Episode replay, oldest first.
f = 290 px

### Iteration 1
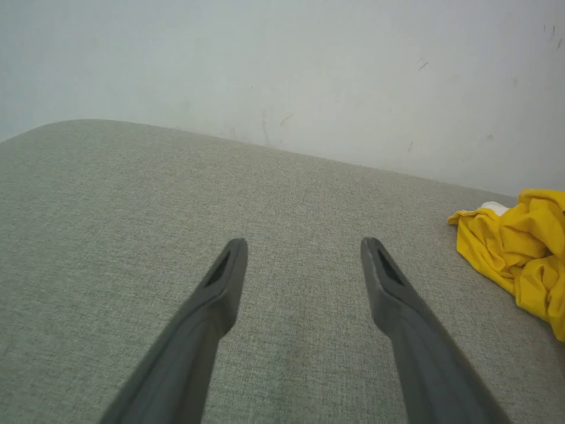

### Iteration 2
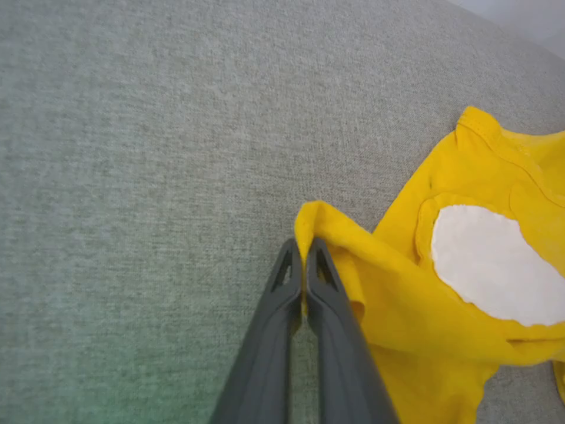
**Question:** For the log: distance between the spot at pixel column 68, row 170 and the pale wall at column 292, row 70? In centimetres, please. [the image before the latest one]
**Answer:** about 32.9 centimetres

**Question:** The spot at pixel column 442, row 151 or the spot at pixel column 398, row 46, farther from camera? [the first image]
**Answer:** the spot at pixel column 442, row 151

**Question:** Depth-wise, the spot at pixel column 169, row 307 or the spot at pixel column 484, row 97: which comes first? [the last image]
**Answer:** the spot at pixel column 169, row 307

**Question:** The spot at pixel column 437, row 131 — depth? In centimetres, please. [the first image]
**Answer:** about 46.6 centimetres

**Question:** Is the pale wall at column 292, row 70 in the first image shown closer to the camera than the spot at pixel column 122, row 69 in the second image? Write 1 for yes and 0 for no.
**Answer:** 0

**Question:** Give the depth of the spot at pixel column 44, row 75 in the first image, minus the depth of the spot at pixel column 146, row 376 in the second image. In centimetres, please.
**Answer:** 44.3 centimetres

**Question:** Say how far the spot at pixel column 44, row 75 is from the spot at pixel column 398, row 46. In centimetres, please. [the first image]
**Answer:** about 60.7 centimetres

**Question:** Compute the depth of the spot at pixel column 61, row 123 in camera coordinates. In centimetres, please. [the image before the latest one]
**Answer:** about 42.4 centimetres

